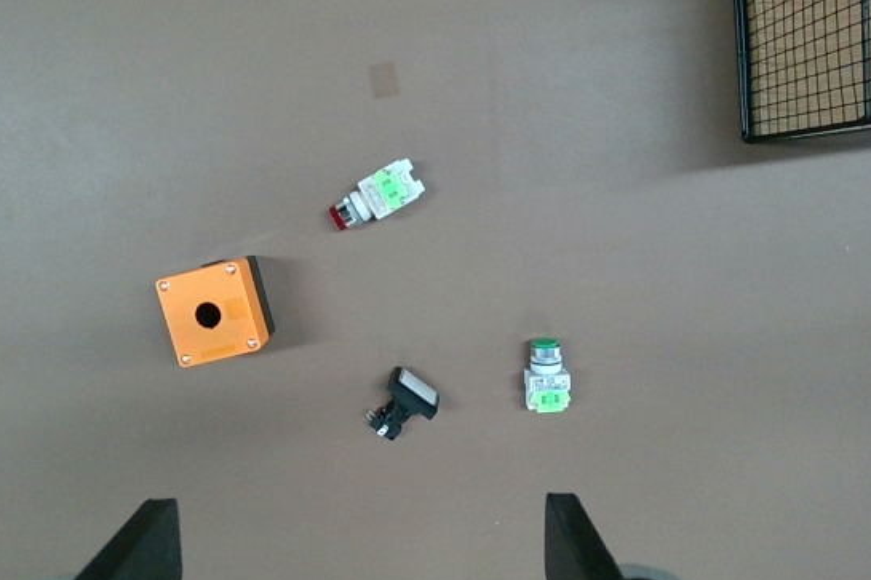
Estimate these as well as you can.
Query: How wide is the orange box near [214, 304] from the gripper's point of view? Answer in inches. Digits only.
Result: 3.4
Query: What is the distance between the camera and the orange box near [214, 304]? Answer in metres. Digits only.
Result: 0.511
